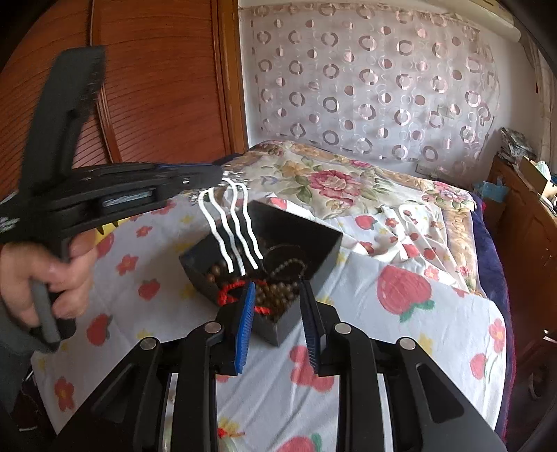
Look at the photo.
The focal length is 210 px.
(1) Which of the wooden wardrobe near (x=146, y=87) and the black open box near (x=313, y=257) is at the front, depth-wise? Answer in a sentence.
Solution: That's the black open box.
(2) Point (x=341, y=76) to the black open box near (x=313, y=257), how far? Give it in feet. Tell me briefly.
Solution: Close to 6 feet.
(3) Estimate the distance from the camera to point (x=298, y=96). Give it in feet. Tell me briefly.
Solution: Roughly 6 feet from the viewpoint.
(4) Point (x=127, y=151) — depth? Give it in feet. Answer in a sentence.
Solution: That's 2 feet.
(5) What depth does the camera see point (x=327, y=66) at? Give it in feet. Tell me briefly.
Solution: About 5 feet.
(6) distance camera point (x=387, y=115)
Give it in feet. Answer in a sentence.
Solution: I'd say 5 feet.
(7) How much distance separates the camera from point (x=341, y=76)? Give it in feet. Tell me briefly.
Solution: Looks like 5 feet.
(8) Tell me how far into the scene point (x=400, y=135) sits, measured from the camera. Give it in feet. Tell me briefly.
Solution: Somewhere near 5 feet.
